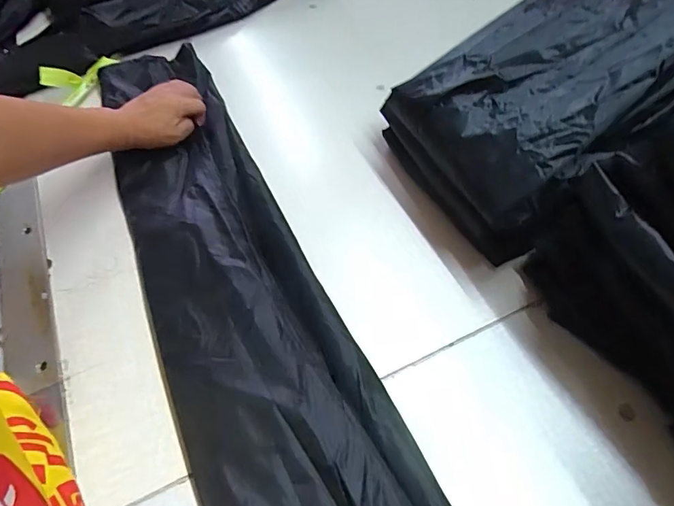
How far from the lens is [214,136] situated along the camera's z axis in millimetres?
560

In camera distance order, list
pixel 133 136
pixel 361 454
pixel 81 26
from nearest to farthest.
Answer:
pixel 361 454 → pixel 133 136 → pixel 81 26

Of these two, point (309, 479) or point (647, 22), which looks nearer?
point (309, 479)

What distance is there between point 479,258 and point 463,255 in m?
0.017

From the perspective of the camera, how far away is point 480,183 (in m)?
0.437

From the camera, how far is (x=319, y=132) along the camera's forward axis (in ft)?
3.453

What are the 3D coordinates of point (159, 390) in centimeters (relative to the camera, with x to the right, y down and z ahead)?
(-16.5, 12.6, 40.7)

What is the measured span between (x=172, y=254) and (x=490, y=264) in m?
0.341

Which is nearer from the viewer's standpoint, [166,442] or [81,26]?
[166,442]

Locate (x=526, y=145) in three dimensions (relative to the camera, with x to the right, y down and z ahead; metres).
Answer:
(0.174, -0.099, 0.396)

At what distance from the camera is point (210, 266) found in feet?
1.395

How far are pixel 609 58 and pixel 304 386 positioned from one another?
41.0 cm

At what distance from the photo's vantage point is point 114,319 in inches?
17.37

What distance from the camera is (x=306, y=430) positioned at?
33.5cm

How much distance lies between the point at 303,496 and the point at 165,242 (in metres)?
0.282

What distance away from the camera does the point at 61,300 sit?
0.450m

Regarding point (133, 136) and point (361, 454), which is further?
point (133, 136)

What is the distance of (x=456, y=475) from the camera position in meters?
0.385

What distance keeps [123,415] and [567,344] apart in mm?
423

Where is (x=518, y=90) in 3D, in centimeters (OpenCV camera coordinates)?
(18.2, -16.3, 42.9)

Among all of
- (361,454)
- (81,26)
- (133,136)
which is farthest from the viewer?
(81,26)

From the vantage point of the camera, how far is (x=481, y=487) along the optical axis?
14.95 inches

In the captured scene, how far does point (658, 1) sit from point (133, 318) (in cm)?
60.1
